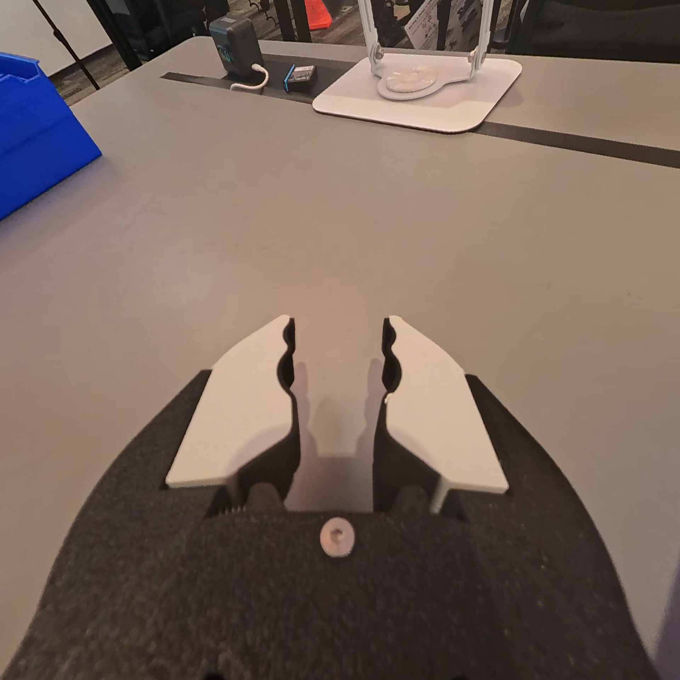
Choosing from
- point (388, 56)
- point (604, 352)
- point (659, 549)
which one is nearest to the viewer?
point (659, 549)

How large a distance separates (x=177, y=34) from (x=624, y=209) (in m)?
2.691

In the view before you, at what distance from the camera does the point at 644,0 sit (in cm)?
68.0

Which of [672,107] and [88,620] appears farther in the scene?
[672,107]

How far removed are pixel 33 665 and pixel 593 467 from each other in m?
0.204

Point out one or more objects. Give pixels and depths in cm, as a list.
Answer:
- grey table (368, 220): 26.4 cm

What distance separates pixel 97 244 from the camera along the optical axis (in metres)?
0.316

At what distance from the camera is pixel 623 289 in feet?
0.624

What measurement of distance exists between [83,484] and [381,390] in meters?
0.204

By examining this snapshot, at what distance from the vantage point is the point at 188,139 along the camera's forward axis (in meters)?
0.404

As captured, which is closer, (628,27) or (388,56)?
(388,56)

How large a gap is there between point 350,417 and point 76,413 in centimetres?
20.7

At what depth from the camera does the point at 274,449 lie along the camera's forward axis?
0.222ft

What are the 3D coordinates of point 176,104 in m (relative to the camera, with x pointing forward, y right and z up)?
(0.474, -0.272, 0.392)

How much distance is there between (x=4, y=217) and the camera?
0.380 m

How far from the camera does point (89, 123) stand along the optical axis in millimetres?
494

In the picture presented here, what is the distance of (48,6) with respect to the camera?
3.066 m

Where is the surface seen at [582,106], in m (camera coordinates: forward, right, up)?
(0.292, 0.248, 0.240)
